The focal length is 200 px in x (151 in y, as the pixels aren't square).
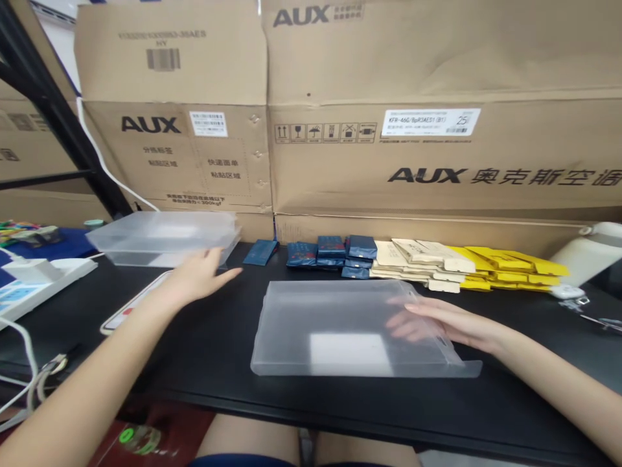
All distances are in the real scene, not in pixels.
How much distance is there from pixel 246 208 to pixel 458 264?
46.5cm

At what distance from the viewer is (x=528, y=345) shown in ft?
0.808

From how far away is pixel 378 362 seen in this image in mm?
269

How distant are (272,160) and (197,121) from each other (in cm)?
15.8

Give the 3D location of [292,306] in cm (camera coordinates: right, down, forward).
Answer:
(-2.7, 13.6, 28.6)

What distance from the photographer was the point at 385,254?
45.4cm

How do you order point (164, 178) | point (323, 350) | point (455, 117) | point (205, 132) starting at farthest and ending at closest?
point (164, 178), point (205, 132), point (455, 117), point (323, 350)

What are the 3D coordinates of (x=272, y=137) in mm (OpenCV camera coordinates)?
(-74, -240, 385)

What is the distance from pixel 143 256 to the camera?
0.446m

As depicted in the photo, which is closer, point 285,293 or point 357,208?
point 285,293

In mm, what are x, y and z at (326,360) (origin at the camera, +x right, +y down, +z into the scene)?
(19, 215, 260)

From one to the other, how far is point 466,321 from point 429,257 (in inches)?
6.25

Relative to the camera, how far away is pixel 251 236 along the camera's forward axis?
1.812 ft

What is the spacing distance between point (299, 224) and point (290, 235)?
0.160 ft

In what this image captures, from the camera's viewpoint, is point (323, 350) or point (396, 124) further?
point (396, 124)

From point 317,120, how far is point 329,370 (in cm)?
49.9

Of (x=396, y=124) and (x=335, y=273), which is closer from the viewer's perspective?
(x=396, y=124)

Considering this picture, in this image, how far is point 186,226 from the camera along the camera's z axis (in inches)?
18.80

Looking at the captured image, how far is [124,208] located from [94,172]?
4.74 inches

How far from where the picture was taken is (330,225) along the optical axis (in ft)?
1.625

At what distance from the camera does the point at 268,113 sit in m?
0.361

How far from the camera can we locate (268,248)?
50.1cm

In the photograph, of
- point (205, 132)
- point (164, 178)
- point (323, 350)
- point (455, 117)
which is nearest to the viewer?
point (323, 350)
